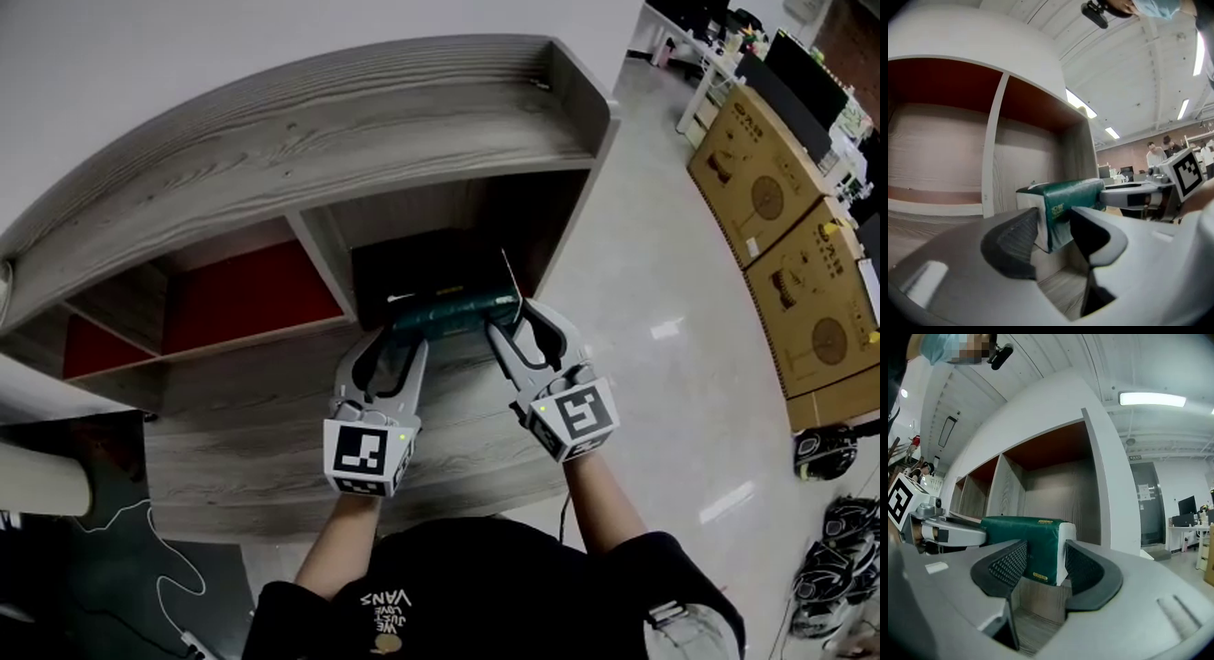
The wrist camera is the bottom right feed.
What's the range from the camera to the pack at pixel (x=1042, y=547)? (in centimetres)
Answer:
About 11 cm.
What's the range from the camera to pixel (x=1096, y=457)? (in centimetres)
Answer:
About 13 cm.
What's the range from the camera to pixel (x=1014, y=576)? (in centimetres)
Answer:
About 8 cm.
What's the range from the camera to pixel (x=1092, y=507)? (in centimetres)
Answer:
About 24 cm.
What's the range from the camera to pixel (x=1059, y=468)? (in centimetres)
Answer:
About 32 cm.
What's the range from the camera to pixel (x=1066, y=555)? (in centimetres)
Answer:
About 11 cm.
